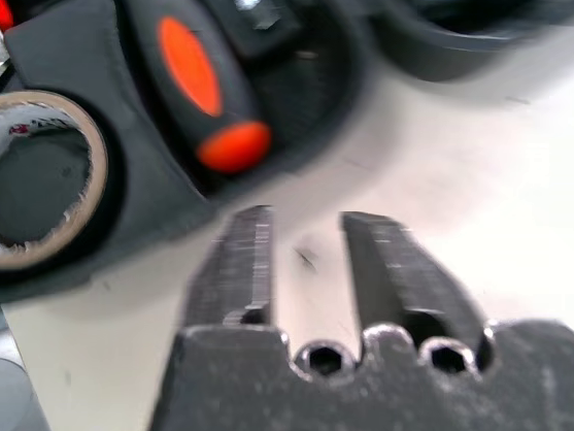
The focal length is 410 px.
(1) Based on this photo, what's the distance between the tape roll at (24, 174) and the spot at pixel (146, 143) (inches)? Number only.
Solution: 1.6
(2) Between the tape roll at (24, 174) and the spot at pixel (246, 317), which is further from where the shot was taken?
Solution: tape roll at (24, 174)
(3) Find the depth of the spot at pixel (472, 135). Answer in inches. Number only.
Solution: 5.5
